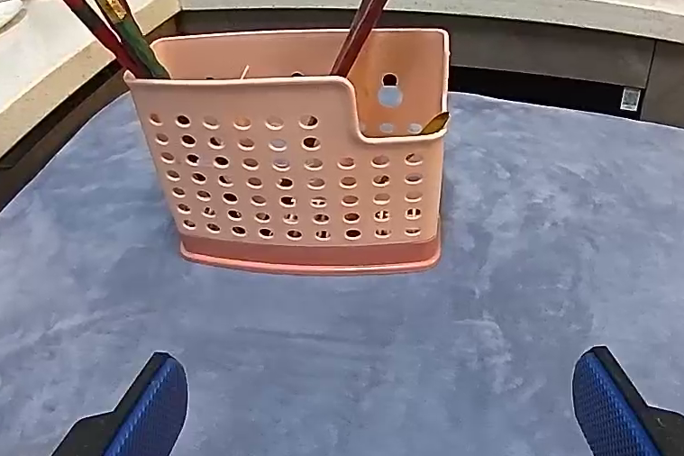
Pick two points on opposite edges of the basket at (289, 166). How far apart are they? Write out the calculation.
Actual span ≈ 15.9 cm
Edge pixels: (287, 31), (291, 273)
Apparent span = √((291 − 287)² + (273 − 31)²) = 242 px
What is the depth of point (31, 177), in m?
0.521
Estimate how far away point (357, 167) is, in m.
0.318
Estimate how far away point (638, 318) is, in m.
0.332
